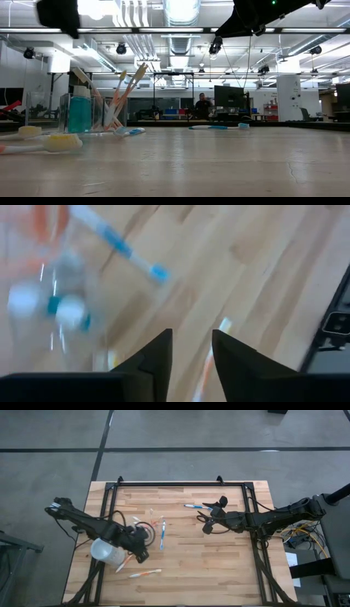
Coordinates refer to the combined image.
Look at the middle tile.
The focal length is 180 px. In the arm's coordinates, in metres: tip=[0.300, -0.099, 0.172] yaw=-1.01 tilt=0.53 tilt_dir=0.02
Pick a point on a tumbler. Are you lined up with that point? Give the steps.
Tumbler: at (55, 309)
Spot straight below the gripper: (152, 328)
Gap right in the picture ≈ -0.133 m
Gap up in the picture ≈ 0.027 m
Picture right, in the arm's axes = (cos(yaw), sin(yaw)) = (cos(-1.01), sin(-1.01)) = (0.532, -0.847)
Picture up, in the arm's axes = (-sin(yaw), cos(yaw)) = (0.847, 0.532)
Move = gap right × picture right + gap up × picture up = -0.133 × (0.532, -0.847) + 0.027 × (0.847, 0.532) = (-0.048, 0.127) m
Goal = tip + move = (0.300, -0.099) + (-0.048, 0.127) = (0.252, 0.028) m
Length of the move = √((-0.048)² + 0.127²) = 0.136 m
Lined up (within 0.02 m)? 0.136 ≥ 0.02, so no
